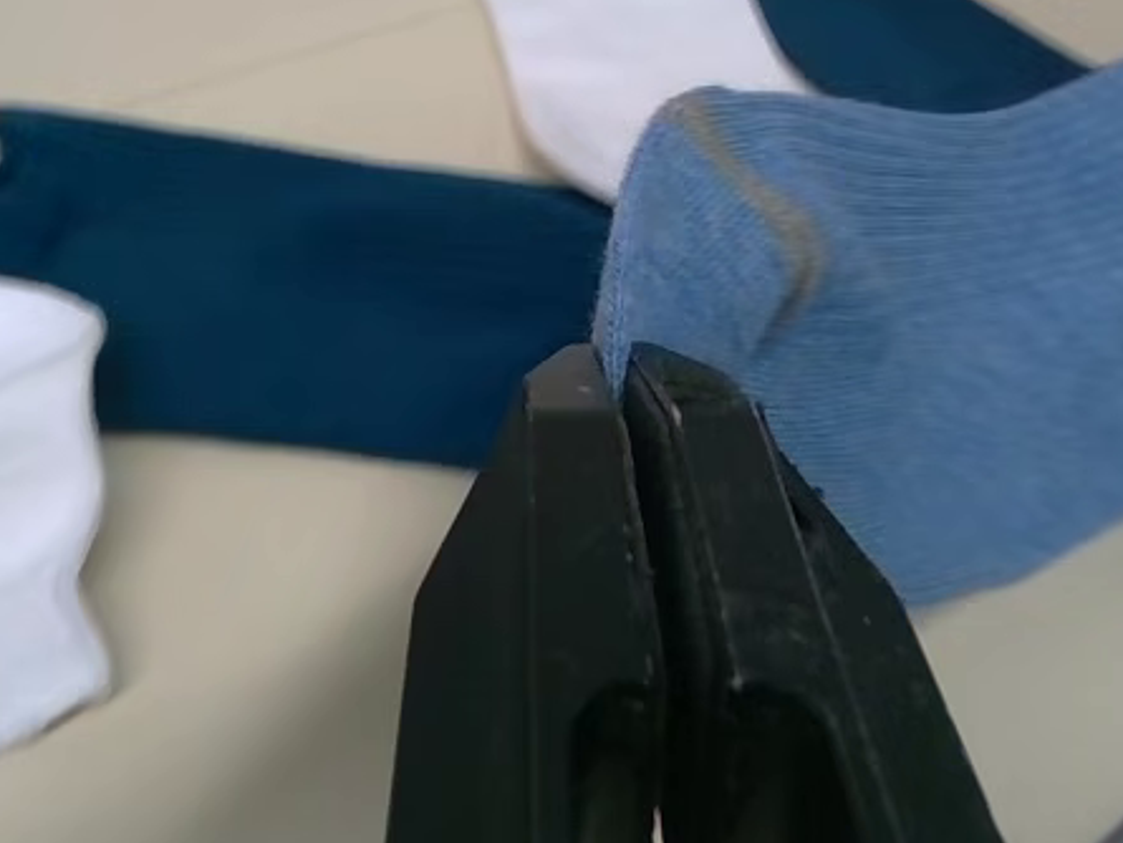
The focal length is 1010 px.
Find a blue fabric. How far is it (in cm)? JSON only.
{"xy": [871, 29], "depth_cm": 28.9}
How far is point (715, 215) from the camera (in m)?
0.11
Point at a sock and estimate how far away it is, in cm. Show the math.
Pixel: (1013, 329)
Edges: (950, 117), (1011, 580)
Apparent size = sqrt((1011 - 950)^2 + (580 - 117)^2) = 467 px
Physical size: about 7.8 cm
Depth = focal length * physical size / apparent size = 1010 * 7.8 / 467 = 16.9 cm
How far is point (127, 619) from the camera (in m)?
0.15
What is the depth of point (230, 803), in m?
0.13
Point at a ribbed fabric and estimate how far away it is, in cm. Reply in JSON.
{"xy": [296, 299], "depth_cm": 18.9}
